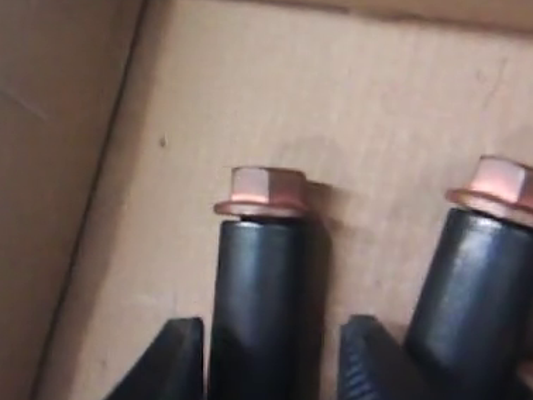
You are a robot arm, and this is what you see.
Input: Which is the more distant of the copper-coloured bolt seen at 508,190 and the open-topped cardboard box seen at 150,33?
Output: open-topped cardboard box
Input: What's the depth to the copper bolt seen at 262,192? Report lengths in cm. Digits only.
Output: 11.8
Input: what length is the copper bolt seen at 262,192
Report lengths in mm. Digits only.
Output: 13
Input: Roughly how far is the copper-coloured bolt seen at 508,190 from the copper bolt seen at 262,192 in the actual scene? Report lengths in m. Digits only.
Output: 0.040
